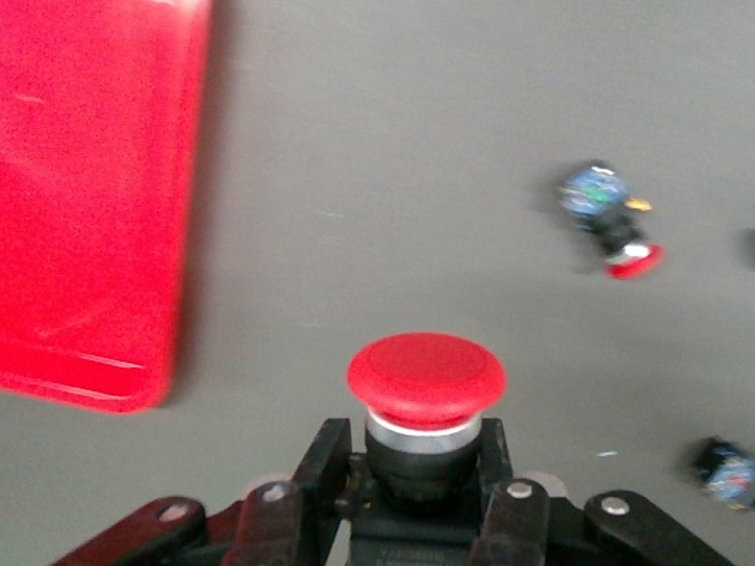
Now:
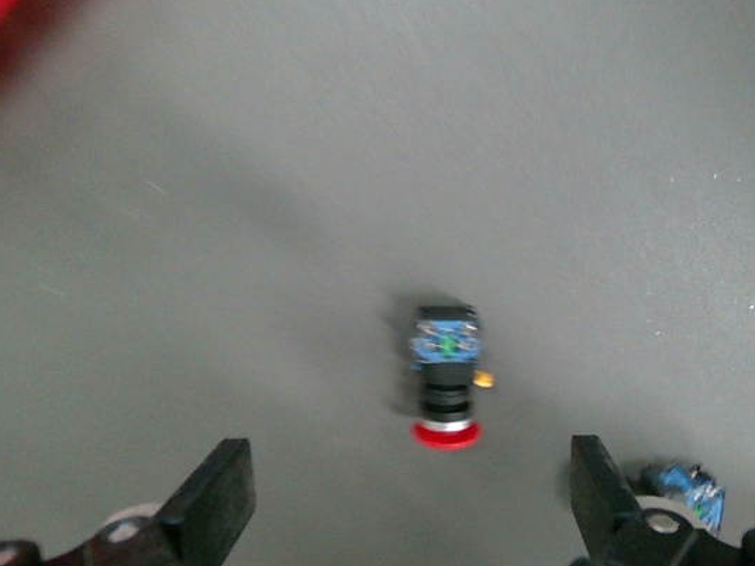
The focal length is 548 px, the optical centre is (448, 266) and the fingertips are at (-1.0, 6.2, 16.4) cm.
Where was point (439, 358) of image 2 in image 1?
[594, 206]
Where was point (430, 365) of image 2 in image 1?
[590, 216]
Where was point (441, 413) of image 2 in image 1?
[619, 248]
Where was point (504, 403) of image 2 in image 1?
[666, 216]
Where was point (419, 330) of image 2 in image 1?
[564, 194]
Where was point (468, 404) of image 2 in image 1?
[636, 231]
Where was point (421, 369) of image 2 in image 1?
[586, 223]
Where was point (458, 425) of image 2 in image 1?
[638, 251]
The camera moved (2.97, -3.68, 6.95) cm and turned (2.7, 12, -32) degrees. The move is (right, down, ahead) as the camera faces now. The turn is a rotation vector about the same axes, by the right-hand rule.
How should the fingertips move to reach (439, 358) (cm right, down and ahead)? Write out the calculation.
Same point in image 1: (594, 206)
Lens distortion: small
Without the rotation = (594, 206) rotated by (-2.7, -12, 32) degrees = (484, 285)
Disparity in y = 285 - 358 = -73 px
Pixels from centre = 285 - 266 = 19 px
Depth = (focal length * move down - pixels from centre * move ahead) / disparity = (548 * (-3.68) - 19 * 6.95) / (-73) = (-2016.64 - 132.05) / (-73) = -2148.69 / (-73) = 29.4 cm
Right of the camera = (x - centre x) * depth / focal length = (439 - 448) * 29.4 / 548 = -0.5 cm
Down from the camera = (y - centre y) * depth / focal length = (358 - 266) * 29.4 / 548 = 4.9 cm
Offset = (right, down, depth) - fingertips = (-0.5, 4.9, 29.4) - (-1.0, 6.2, 16.4) = (0.5, -1.3, 13.0) cm
Is that point where the fingertips would close? no
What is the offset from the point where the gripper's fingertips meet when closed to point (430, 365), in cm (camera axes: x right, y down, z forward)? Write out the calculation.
Same point in image 1: (590, 216)
Lens distortion: small
Without the rotation = (590, 216) rotated by (-2.7, -12, 32) degrees = (476, 291)
Disparity in y = 291 - 365 = -74 px
Pixels from centre = 291 - 266 = 25 px
Depth = (focal length * move down - pixels from centre * move ahead) / disparity = (548 * (-3.68) - 25 * 6.95) / (-74) = (-2016.64 - 173.75) / (-74) = -2190.39 / (-74) = 29.6 cm
Right of the camera = (x - centre x) * depth / focal length = (430 - 448) * 29.6 / 548 = -1.0 cm
Down from the camera = (y - centre y) * depth / focal length = (365 - 266) * 29.6 / 548 = 5.3 cm
Offset = (right, down, depth) - fingertips = (-1.0, 5.3, 29.6) - (-1.0, 6.2, 16.4) = (0.0, -0.9, 13.2) cm
Is that point where the fingertips would close? no
